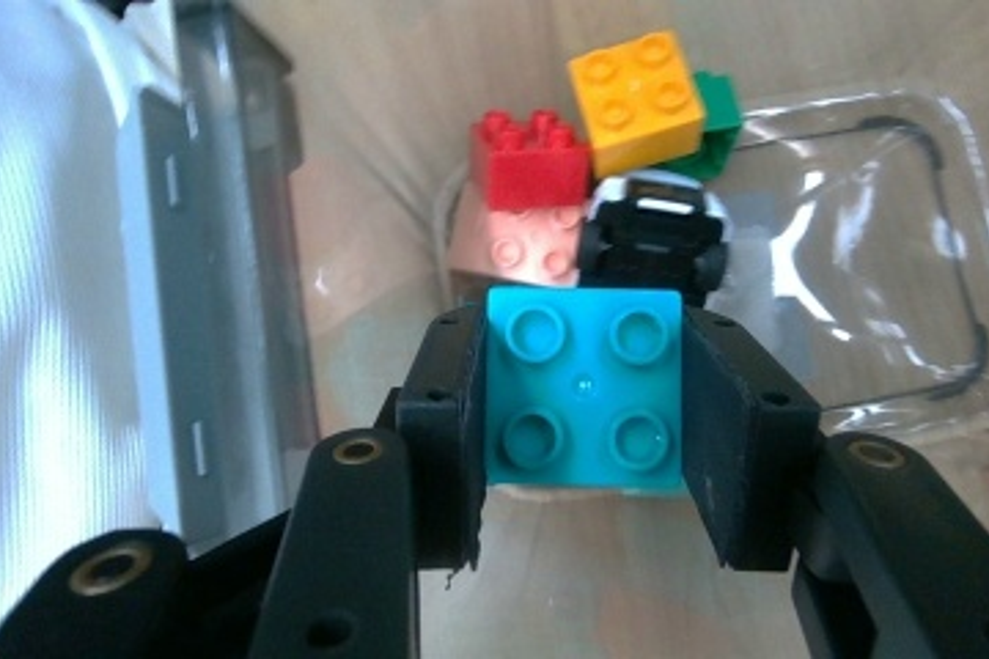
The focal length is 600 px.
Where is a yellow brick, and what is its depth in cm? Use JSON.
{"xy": [641, 105], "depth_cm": 16.9}
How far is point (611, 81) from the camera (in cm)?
17.2
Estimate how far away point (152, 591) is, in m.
0.054
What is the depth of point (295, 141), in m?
0.122
